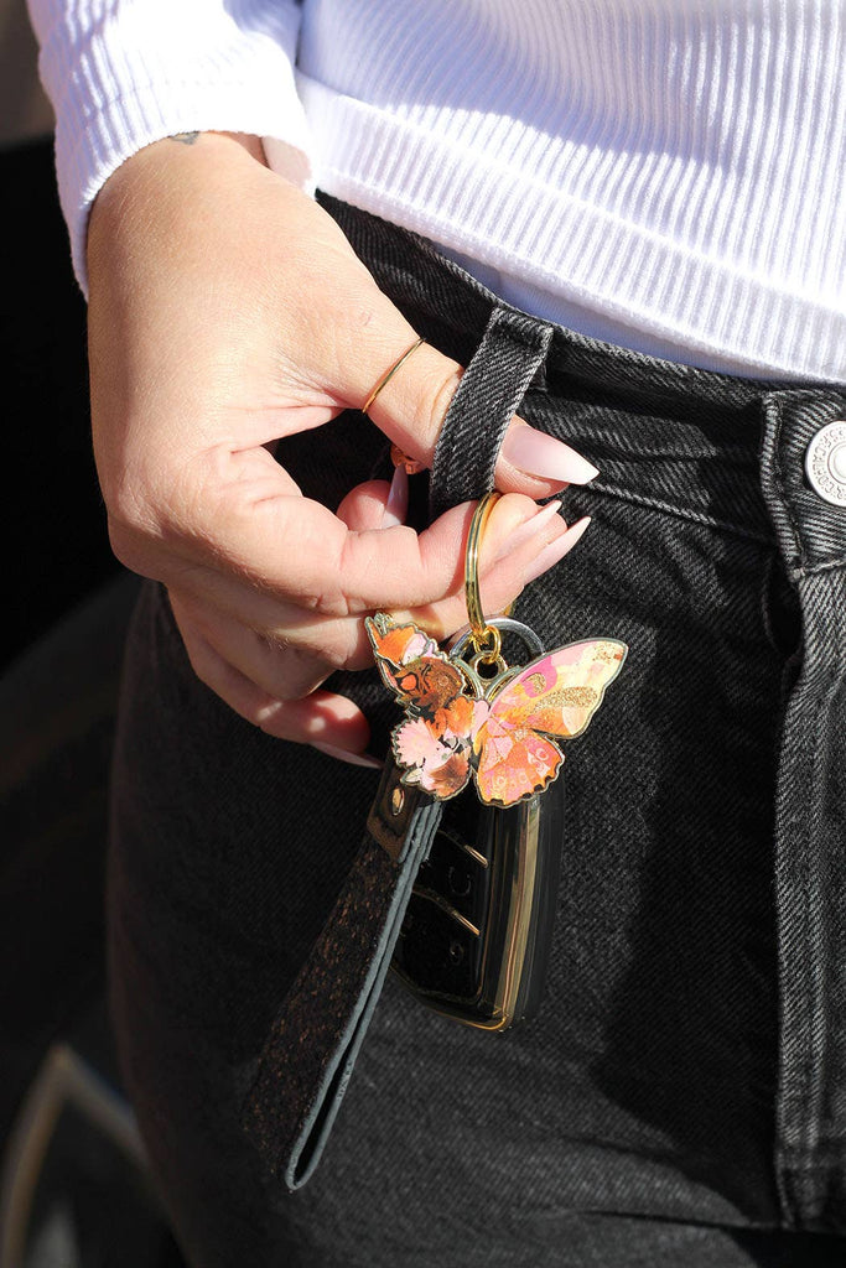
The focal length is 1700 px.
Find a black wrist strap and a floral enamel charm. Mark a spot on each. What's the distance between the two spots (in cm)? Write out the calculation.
Black wrist strap: pixel (337, 990), depth ≈ 35.4 cm
Floral enamel charm: pixel (487, 700), depth ≈ 34.1 cm
Difference in the image plane ≈ 6.8 cm
Depth difference = 35.4 - 34.1 = 1.3 cm
Distance = sqrt(difference in the image plane^2 + depth difference^2) = sqrt(6.8^2 + 1.3^2) = 6.9 cm
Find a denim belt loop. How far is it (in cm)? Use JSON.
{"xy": [484, 406], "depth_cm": 33.7}
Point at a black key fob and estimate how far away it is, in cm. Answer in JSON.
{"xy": [483, 910], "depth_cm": 35.3}
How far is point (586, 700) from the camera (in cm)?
33.8
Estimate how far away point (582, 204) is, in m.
0.340
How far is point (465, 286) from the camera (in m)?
0.347
